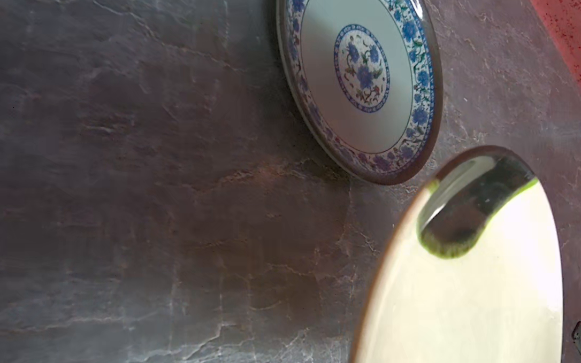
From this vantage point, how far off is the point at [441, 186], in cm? 10.3 cm
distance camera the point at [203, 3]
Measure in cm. 18.1 cm
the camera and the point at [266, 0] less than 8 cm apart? No
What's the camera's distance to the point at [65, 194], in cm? 14.4 cm
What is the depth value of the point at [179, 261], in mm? 163 mm
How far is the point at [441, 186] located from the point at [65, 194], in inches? 5.2 in
